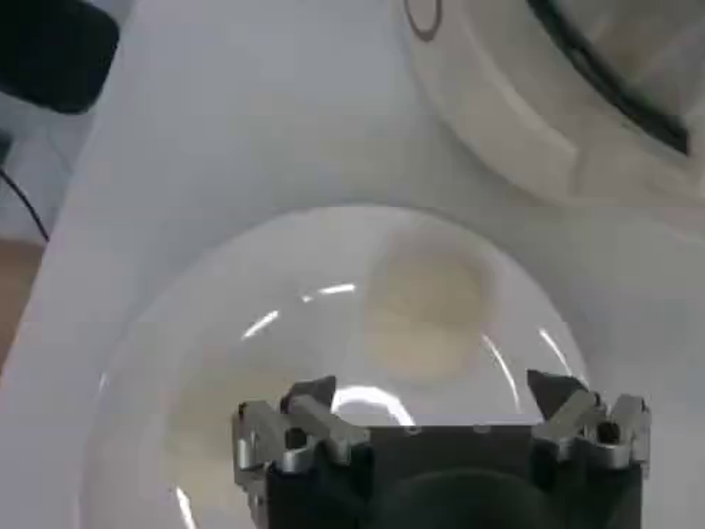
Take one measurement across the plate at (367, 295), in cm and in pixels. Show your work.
Physical size ≈ 26.5 cm
Edge pixels: (91, 435), (527, 275)
Size in the image = √((527 − 91)² + (435 − 275)²) = 464 px
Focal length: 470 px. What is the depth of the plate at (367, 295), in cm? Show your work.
Distance from the camera = focal length × physical size ÷ size in the image = 470 × 26.5 ÷ 464 = 26.8 cm
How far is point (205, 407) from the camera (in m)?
0.273
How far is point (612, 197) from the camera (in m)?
0.205
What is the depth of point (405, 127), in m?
0.314
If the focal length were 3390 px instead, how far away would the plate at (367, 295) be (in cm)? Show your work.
Distance from the camera = focal length × physical size ÷ size in the image = 3390 × 26.5 ÷ 464 = 193.6 cm
